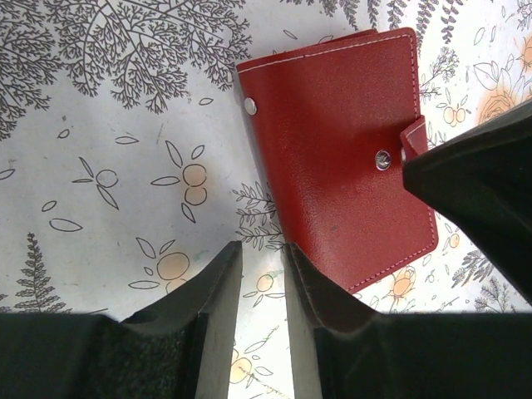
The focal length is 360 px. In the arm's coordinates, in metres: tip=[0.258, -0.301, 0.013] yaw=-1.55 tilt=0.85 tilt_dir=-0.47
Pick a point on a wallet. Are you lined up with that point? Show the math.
Wallet: pixel (332, 91)
Going straight down, the gripper lands at: (255, 244)
Offset right in the image ≈ 0.024 m
Offset up in the image ≈ 0.064 m
Image right, in the arm's axes = (cos(yaw), sin(yaw)) = (cos(-1.55), sin(-1.55)) = (0.021, -1.000)
Image up, in the arm's axes = (-sin(yaw), cos(yaw)) = (1.000, 0.021)
Move = offset right × image right + offset up × image up = 0.024 × (0.021, -1.000) + 0.064 × (1.000, 0.021) = (0.065, -0.023) m
Target = tip + move = (0.258, -0.301) + (0.065, -0.023) = (0.323, -0.324) m
Length of the move = √(0.065² + (-0.023)²) = 0.069 m
Lined up (within 0.02 m)? 0.069 ≥ 0.02, so no
